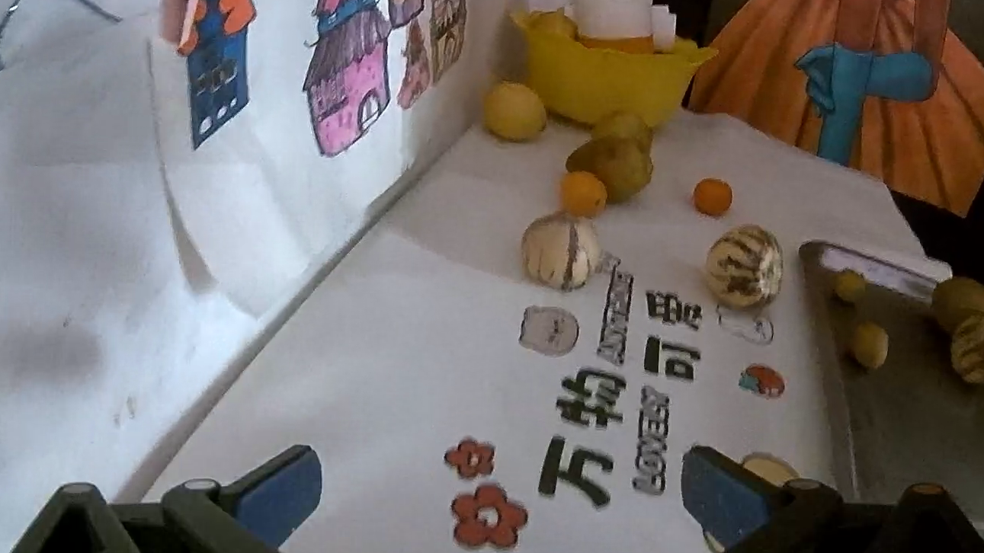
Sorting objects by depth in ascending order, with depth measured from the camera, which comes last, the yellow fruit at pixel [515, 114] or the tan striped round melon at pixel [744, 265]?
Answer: the yellow fruit
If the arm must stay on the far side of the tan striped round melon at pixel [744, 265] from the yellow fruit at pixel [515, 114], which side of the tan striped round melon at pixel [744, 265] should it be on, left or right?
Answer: right
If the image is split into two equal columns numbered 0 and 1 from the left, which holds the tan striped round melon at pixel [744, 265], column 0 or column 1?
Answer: column 1
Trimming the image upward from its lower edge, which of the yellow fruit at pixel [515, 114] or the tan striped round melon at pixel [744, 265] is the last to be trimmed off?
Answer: the yellow fruit
